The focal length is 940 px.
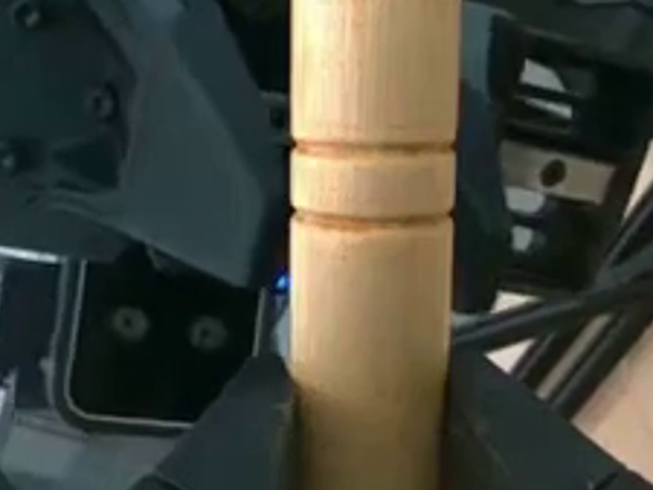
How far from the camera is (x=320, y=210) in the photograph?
0.095m

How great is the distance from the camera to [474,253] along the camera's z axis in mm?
121

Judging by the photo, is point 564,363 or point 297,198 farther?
point 564,363

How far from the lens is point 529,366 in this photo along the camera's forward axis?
796mm

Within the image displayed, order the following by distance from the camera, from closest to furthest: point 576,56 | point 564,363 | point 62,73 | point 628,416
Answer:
point 62,73 < point 576,56 < point 628,416 < point 564,363

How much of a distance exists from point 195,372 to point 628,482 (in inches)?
5.84

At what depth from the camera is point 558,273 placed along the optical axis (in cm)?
22.1

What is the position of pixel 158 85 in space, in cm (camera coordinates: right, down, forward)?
(-2.3, -2.2, 12.5)

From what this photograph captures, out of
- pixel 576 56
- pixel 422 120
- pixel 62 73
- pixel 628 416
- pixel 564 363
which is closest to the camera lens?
pixel 422 120

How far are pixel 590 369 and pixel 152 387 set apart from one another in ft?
1.911

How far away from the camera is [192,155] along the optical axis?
0.385 feet

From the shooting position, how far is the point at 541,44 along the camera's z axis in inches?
7.88

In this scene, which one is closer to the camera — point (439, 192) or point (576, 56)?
point (439, 192)

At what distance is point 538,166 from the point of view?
205 mm

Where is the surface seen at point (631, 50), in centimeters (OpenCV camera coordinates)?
(6.5, -4.2, 20.6)

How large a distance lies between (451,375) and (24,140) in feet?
0.292

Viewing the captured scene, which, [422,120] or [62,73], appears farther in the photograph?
[62,73]

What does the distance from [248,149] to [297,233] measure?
1.6 centimetres

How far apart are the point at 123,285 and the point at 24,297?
2.3cm

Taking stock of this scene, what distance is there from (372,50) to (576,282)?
0.143m

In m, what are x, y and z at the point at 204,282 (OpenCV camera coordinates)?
(-0.028, 0.008, 0.211)

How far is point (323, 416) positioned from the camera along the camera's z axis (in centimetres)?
9.8

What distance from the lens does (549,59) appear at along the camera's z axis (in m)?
0.204
